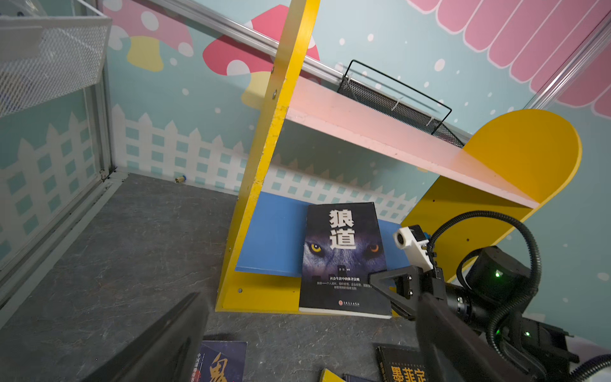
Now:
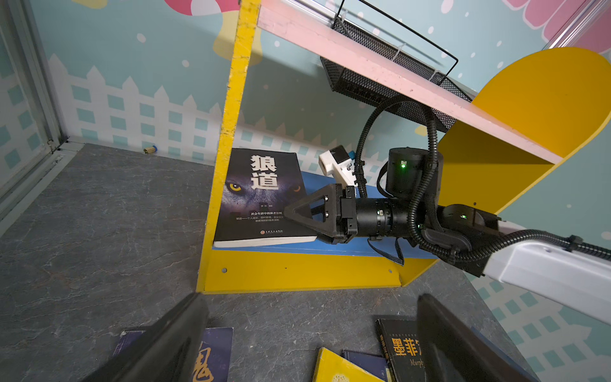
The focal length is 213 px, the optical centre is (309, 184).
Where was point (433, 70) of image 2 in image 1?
[429, 117]
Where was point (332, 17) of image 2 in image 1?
[340, 77]
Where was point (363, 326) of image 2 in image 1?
[364, 353]
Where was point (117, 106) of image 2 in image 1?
[158, 143]
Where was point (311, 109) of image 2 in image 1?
[321, 147]
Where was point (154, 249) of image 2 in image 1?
[181, 267]
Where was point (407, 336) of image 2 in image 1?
[407, 365]
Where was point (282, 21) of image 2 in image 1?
[302, 115]
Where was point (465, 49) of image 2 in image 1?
[459, 98]
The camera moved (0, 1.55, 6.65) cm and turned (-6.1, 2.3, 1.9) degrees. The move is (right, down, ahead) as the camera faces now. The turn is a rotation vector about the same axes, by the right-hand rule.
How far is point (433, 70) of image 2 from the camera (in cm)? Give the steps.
In image 1: (429, 117)
Lens distortion: small, but non-square pixels can throw off triangulation
Depth ≈ 57.9 cm
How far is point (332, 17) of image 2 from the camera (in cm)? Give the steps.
In image 1: (340, 77)
Lens distortion: small, but non-square pixels can throw off triangulation
Depth ≈ 46.9 cm
